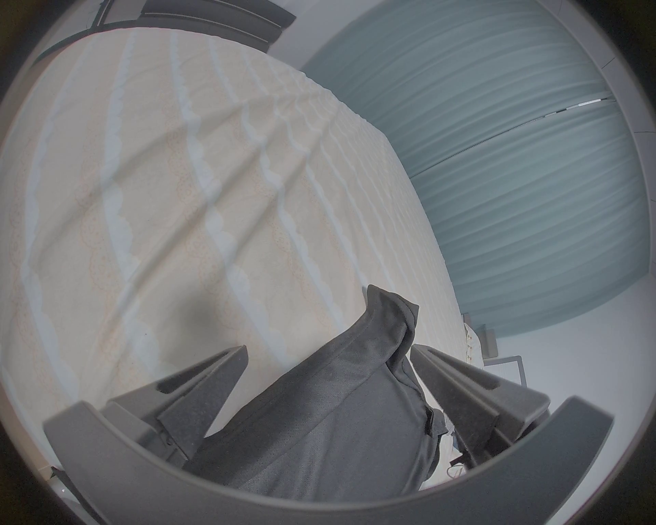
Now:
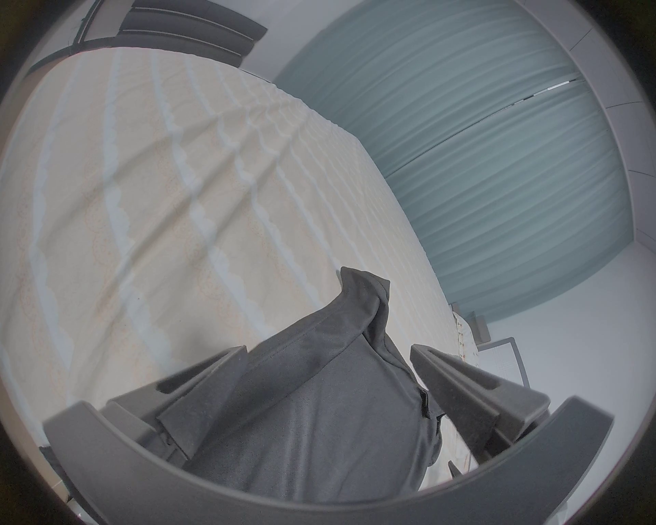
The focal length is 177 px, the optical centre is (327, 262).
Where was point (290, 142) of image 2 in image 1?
[320, 138]
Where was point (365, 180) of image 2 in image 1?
[392, 183]
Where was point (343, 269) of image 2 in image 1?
[371, 287]
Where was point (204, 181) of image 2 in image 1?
[224, 183]
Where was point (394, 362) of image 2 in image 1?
[407, 383]
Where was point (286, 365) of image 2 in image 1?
[306, 397]
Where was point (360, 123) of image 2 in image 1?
[388, 120]
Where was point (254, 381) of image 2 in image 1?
[274, 416]
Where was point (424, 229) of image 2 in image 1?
[445, 235]
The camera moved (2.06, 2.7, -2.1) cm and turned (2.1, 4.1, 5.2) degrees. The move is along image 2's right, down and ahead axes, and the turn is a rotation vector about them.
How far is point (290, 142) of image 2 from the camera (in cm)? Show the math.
In image 1: (320, 138)
Lens distortion: too large to triangulate
Depth by eye ≈ 31.1 cm
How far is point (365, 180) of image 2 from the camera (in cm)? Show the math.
In image 1: (392, 183)
Lens distortion: too large to triangulate
Depth by eye ≈ 62.4 cm
